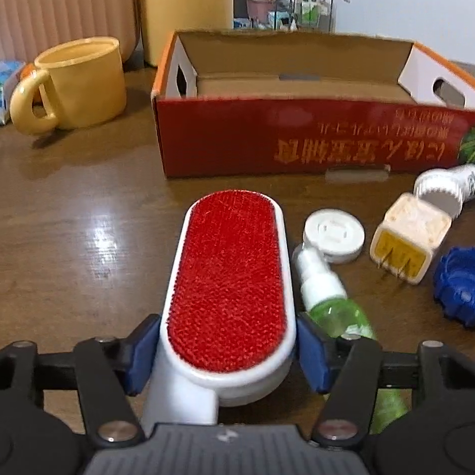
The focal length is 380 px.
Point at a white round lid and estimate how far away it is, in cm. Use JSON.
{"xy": [334, 234], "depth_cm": 23.7}
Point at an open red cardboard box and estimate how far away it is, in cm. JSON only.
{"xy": [332, 139], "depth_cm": 27.7}
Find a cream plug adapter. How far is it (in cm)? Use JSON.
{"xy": [409, 242], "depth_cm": 20.4}
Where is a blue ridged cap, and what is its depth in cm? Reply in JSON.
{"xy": [470, 285], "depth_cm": 20.4}
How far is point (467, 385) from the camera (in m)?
0.075
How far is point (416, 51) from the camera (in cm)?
42.4
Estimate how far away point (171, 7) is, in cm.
44.6
